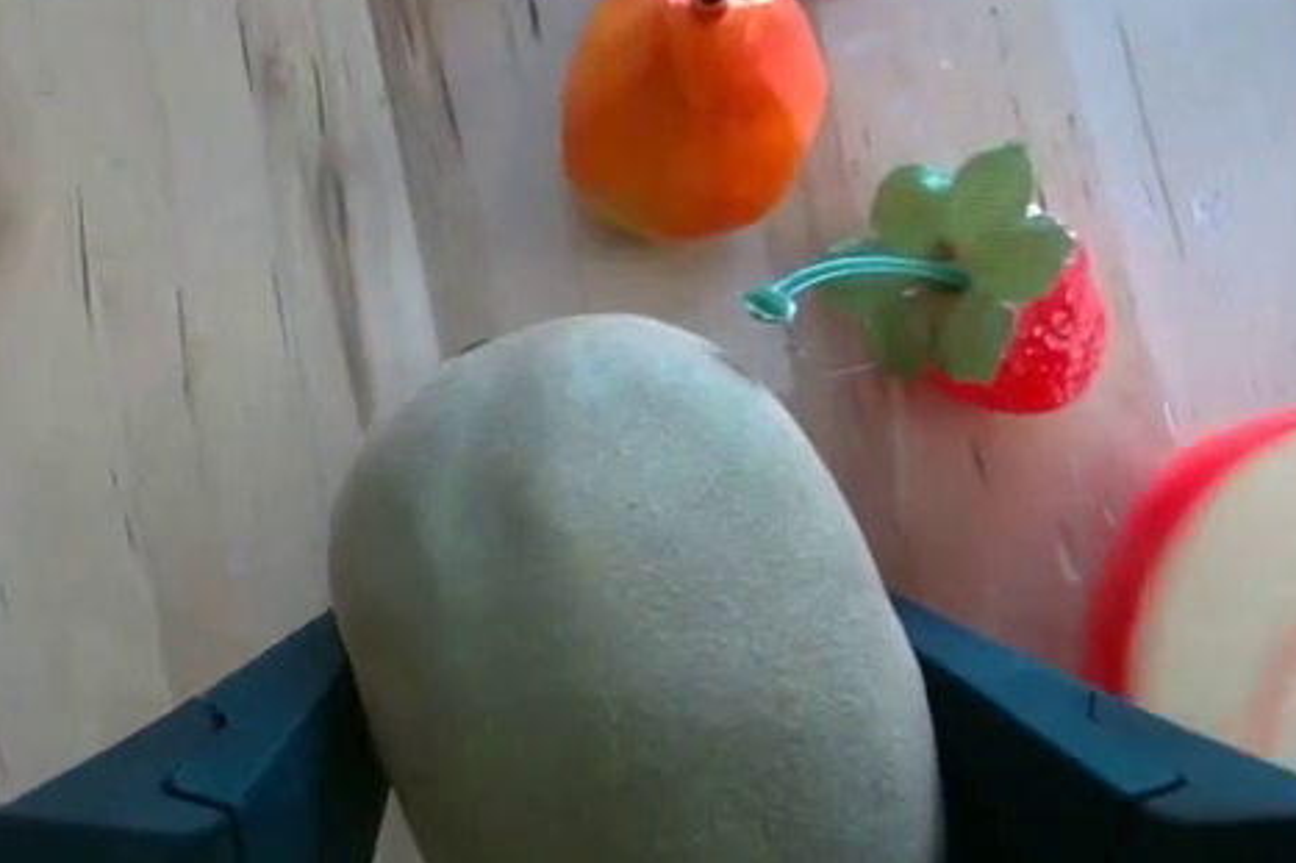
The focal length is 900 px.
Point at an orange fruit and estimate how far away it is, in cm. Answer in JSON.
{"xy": [695, 104], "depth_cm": 9.1}
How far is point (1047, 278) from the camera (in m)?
0.093
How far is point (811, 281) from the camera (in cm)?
10.9
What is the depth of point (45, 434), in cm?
12.0
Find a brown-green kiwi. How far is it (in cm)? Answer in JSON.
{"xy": [628, 625], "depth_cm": 7.1}
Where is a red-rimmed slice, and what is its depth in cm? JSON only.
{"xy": [1277, 611], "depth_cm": 7.9}
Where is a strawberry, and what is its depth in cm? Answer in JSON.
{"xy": [1005, 312], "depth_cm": 9.5}
